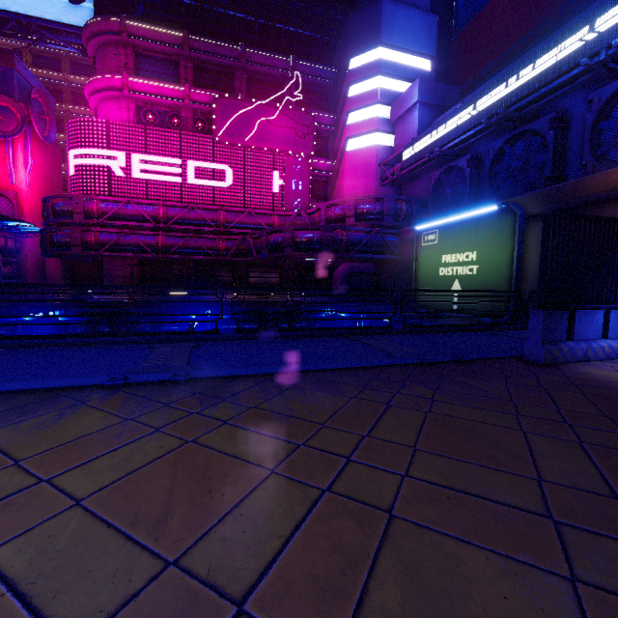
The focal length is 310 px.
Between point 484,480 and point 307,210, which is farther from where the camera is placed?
point 307,210

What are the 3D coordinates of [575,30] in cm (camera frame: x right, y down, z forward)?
(1135, -1185, 1314)

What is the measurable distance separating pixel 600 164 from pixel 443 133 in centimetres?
968

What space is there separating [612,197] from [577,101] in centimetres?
747

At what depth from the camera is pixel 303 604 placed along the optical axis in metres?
1.36

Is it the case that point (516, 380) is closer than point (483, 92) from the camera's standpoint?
Yes

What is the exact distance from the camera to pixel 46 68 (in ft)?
162

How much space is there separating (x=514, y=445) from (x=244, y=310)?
18260 millimetres

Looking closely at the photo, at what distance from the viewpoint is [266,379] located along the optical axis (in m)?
4.57

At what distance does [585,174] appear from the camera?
14875 millimetres

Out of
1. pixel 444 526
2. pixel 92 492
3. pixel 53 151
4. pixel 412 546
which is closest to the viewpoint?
pixel 412 546

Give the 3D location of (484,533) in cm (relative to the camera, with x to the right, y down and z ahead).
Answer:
(101, 129, 178)

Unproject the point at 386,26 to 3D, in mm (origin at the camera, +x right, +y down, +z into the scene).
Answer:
(7095, -25779, 28203)

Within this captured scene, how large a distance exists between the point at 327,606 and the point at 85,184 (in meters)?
33.8

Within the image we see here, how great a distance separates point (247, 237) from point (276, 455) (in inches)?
1040

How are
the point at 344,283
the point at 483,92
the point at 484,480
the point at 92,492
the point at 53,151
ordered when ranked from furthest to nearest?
1. the point at 53,151
2. the point at 344,283
3. the point at 483,92
4. the point at 484,480
5. the point at 92,492

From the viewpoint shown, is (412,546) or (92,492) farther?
(92,492)

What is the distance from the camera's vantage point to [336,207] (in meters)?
25.5

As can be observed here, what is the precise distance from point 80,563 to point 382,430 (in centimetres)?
238

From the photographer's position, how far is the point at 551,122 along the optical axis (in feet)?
51.2

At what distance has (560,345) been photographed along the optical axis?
19.1ft

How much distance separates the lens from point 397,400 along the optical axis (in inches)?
150

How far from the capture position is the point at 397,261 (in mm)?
24891
